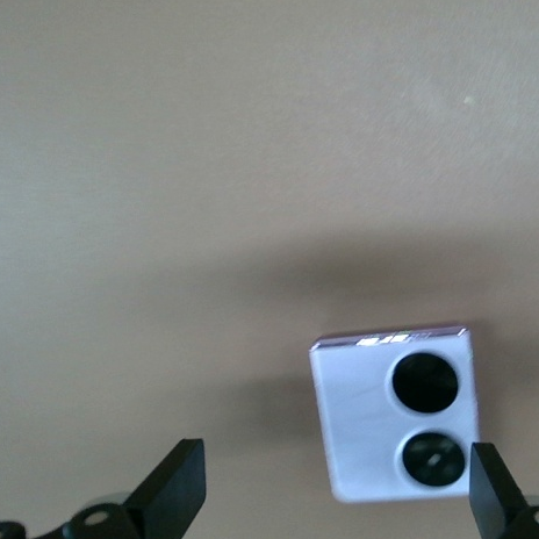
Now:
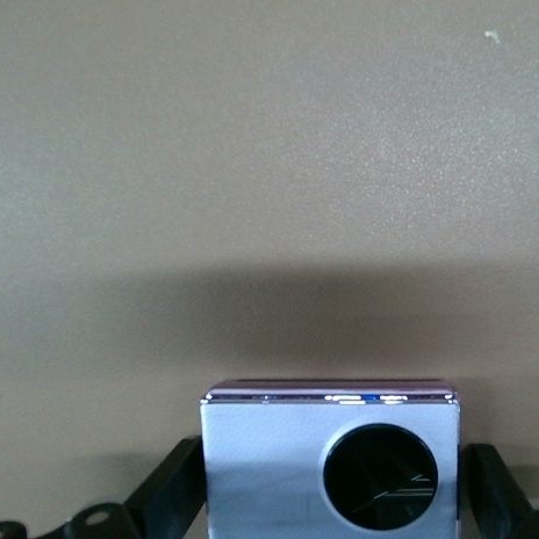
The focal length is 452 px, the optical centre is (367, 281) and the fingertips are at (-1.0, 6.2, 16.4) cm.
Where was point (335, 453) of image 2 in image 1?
[395, 372]
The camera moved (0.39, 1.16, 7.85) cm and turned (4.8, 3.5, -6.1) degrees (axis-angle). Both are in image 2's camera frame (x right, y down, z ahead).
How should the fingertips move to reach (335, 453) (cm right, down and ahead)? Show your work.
In image 1: (395, 372)
Lens distortion: small
With the camera's turn undone = (395, 372) rotated by (-4.8, -3.5, 6.1) degrees = (356, 413)
Shift in y = 413 - 453 = -40 px
Pixels from centre = 413 - 281 = 132 px
Depth = (focal length * move down - pixels from centre * move ahead) / shift = (452 * 1.16 - 132 * 7.85) / (-40) = (524.32 - 1036.2) / (-40) = -511.88 / (-40) = 12.8 cm
Right of the camera = (x - centre x) * depth / focal length = (335 - 367) * 12.8 / 452 = -0.9 cm
Down from the camera = (y - centre y) * depth / focal length = (453 - 281) * 12.8 / 452 = 4.9 cm
From the fingertips = (right, down, depth) - fingertips = (-0.9, 4.9, 12.8) - (-1.0, 6.2, 16.4) = (0.1, -1.3, -3.6) cm
Would the fingertips close on that exact spot? maybe
